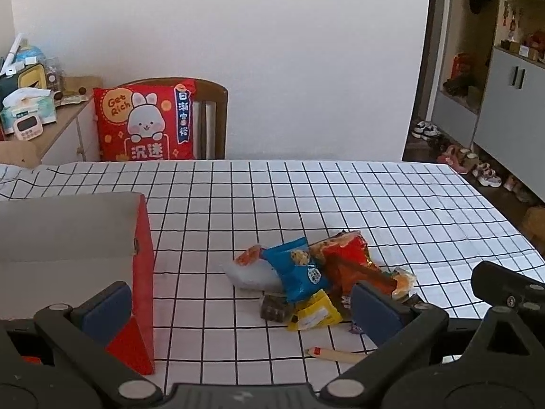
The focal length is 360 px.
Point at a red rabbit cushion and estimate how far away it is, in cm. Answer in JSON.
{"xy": [144, 122], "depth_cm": 113.5}
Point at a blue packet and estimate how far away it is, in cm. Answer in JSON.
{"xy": [299, 274], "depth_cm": 40.0}
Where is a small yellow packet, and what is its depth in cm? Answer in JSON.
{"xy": [318, 311], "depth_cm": 38.4}
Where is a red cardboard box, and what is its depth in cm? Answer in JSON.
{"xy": [17, 257], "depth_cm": 45.9}
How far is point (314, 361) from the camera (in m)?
0.362
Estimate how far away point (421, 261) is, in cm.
49.7
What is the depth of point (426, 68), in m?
2.780
